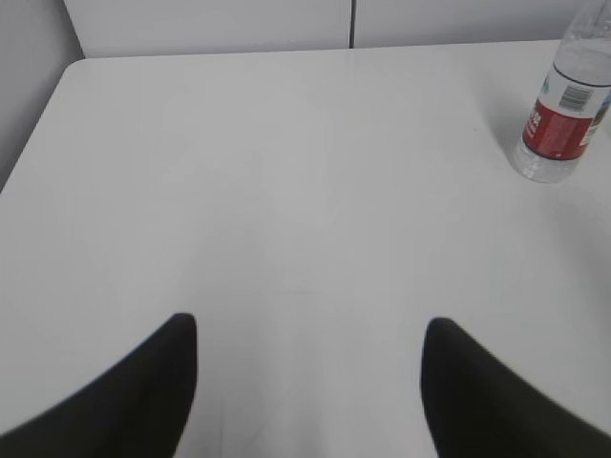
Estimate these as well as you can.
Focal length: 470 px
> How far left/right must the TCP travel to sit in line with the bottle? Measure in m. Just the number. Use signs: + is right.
0.232
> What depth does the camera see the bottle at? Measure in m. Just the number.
0.420
